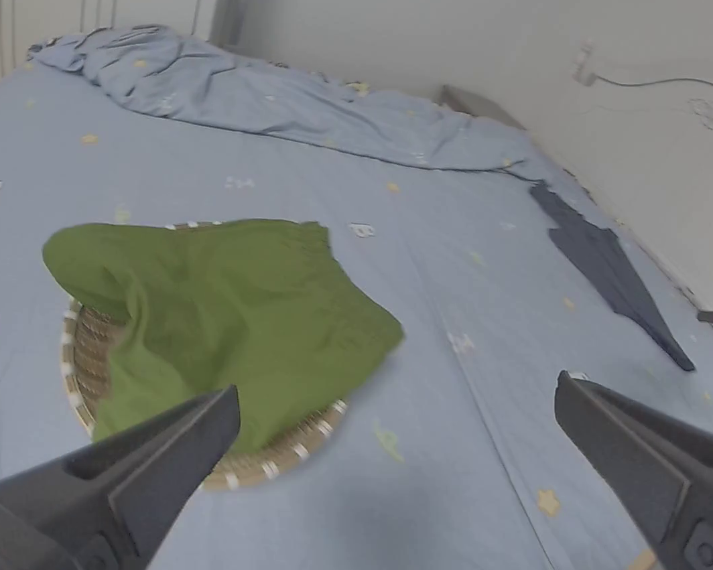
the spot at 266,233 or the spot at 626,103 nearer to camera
the spot at 266,233

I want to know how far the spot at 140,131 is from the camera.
around 57.8 cm

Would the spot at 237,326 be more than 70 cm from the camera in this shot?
nope

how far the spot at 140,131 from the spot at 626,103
around 164.5 cm

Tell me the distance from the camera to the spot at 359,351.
around 30.9 cm

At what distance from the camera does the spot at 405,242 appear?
around 61.7 cm

